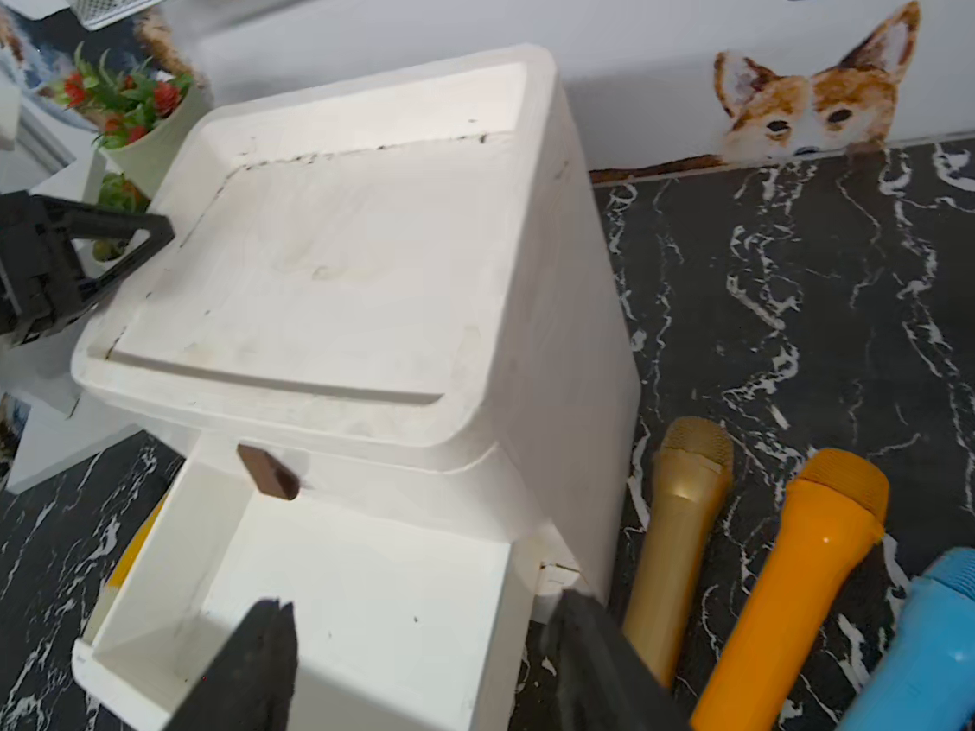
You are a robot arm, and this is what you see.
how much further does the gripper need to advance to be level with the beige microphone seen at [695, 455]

About 0.231 meters along the axis.

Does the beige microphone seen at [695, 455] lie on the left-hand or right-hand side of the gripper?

That's right.

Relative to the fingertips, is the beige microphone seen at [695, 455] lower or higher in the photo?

In the photo, the beige microphone seen at [695, 455] appears higher than the fingertips.

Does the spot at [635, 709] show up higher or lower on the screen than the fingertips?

In the image, the spot at [635, 709] appears lower than the fingertips.

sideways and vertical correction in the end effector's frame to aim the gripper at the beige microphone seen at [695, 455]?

The gripper should go 0.166 meters right and 0.165 meters down.

